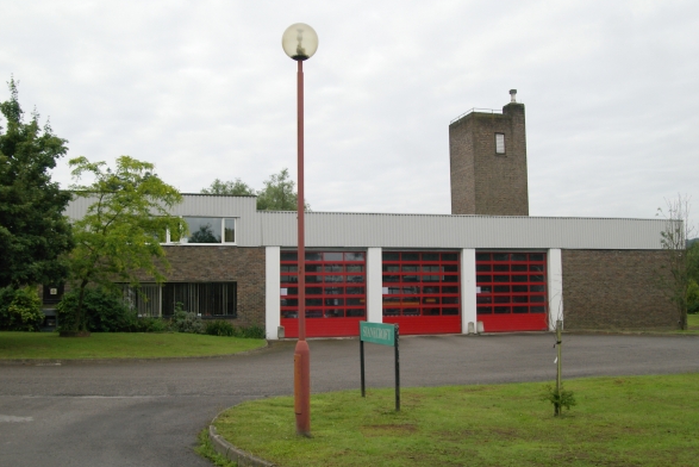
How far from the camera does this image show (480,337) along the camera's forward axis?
98.1 feet

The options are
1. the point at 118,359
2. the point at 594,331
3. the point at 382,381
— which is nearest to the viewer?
the point at 382,381

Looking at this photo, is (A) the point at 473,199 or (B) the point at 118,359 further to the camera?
(A) the point at 473,199

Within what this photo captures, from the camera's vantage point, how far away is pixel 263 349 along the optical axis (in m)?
24.4

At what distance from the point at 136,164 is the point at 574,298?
69.4 feet

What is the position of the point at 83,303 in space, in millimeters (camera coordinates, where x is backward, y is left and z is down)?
(-26420, 10004, 2626)

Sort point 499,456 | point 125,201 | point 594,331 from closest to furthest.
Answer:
point 499,456, point 125,201, point 594,331

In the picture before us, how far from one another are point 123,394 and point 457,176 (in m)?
33.8

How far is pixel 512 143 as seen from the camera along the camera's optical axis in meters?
43.5

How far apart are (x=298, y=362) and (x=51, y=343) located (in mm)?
15504

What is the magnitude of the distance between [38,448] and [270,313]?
69.2 feet

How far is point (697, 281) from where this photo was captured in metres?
55.4

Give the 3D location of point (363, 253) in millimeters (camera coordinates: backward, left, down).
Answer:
(-31194, -637, 876)

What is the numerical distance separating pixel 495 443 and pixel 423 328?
23.8m

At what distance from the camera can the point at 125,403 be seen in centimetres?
1213

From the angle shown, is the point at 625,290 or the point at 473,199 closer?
the point at 625,290

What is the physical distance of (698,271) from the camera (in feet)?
184

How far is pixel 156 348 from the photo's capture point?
21.7 metres

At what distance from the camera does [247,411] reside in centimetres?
1055

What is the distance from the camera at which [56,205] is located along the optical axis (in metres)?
20.8

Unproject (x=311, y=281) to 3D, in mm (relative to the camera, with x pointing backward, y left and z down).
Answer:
(-30249, 1644, 2083)

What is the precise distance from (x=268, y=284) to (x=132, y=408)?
18.2 metres

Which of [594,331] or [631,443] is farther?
[594,331]
